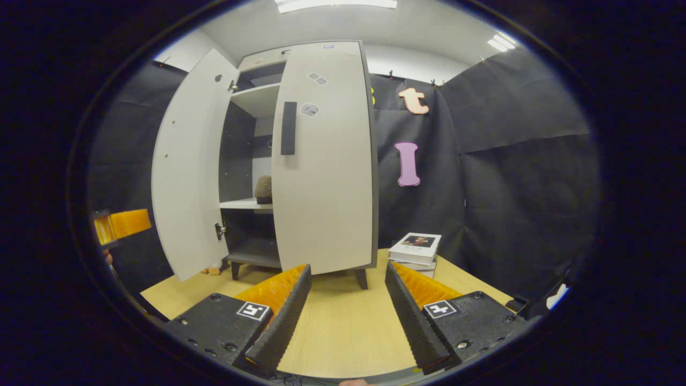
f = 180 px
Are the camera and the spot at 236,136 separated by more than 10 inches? yes
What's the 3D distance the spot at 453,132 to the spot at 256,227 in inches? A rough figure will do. 54 inches
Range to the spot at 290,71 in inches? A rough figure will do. 14 inches
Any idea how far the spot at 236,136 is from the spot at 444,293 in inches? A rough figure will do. 30 inches
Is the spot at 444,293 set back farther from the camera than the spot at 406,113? no
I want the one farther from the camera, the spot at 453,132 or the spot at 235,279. the spot at 453,132
